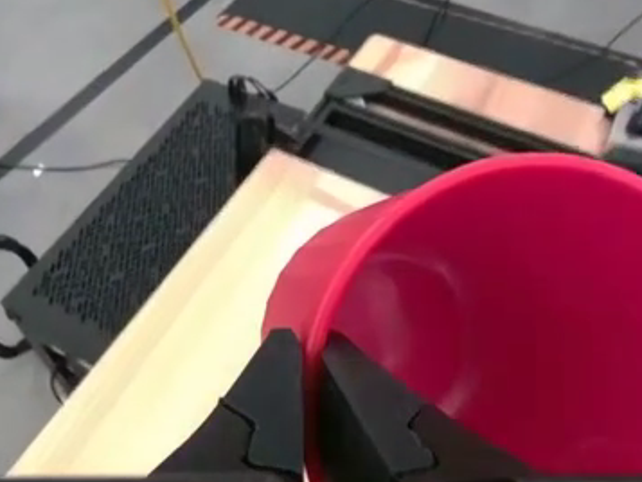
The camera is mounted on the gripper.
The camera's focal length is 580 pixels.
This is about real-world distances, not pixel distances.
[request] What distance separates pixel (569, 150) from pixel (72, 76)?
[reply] approx 184.0 cm
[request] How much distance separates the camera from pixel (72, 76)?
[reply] 201.0 cm.
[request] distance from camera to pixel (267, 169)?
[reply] 42.8 cm.
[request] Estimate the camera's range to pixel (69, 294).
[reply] Pixel (69, 294) sits about 83.6 cm away.
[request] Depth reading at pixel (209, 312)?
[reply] I'd estimate 35.1 cm.
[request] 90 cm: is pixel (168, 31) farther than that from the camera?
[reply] Yes
